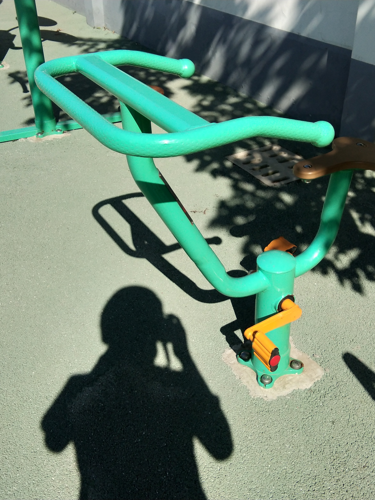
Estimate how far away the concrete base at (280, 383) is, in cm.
191.4
